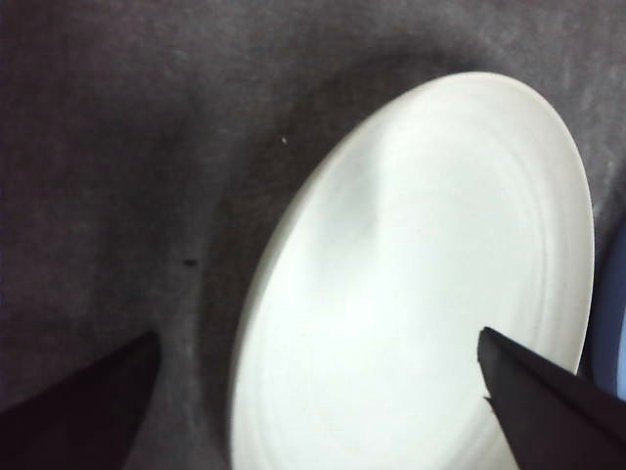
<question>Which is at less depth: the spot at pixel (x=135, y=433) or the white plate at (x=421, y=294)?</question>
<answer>The spot at pixel (x=135, y=433).</answer>
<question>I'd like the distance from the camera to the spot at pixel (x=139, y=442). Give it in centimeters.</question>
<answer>12.9 cm.</answer>
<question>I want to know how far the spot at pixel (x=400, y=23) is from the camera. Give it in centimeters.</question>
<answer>16.5 cm.</answer>
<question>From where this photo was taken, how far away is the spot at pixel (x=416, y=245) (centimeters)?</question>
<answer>17.7 cm.</answer>
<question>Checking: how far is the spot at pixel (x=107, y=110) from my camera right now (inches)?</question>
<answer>4.4 in.</answer>
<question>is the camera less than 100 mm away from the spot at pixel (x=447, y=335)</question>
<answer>Nope.</answer>
